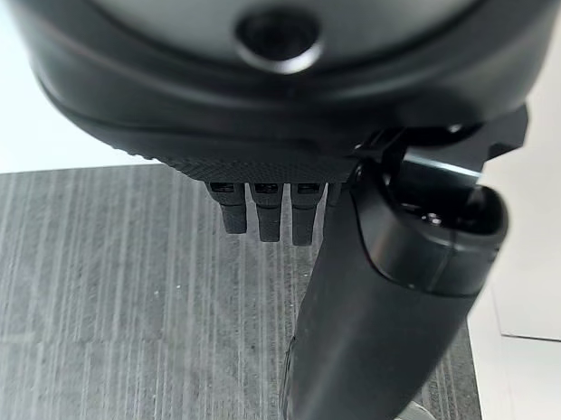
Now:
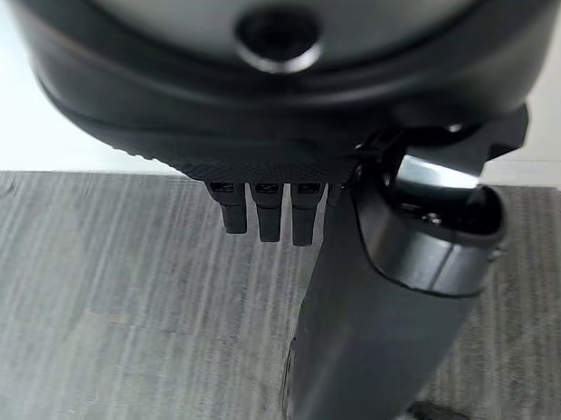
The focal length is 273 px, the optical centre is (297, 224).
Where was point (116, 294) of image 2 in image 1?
[15, 312]
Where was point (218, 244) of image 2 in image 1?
[129, 241]
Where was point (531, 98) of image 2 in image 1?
hidden
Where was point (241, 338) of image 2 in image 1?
[166, 333]
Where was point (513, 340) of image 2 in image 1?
hidden
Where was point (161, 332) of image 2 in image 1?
[75, 344]
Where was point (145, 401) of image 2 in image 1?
[67, 419]
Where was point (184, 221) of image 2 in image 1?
[86, 222]
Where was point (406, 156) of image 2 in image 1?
on the gripper
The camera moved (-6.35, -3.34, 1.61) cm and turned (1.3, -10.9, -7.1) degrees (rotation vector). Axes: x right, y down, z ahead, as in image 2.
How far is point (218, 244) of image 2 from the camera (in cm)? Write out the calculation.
In image 1: (129, 241)
Lens distortion: small
Corrected for the turn = (129, 241) rotated by (-1.3, 10.9, 7.1) degrees = (193, 229)
Shift in x = 193 - 218 = -25 px
Pixels from centre = 193 - 297 = -104 px
Depth = (focal length * move right - pixels from centre * move ahead) / shift = (273 * (-6.35) - (-104) * 1.61) / (-25) = (-1733.55 - (-167.44)) / (-25) = -1566.11 / (-25) = 62.6 cm
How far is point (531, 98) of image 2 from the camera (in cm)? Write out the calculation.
In image 1: hidden, so can't triangulate
Estimated depth: about 34.0 cm
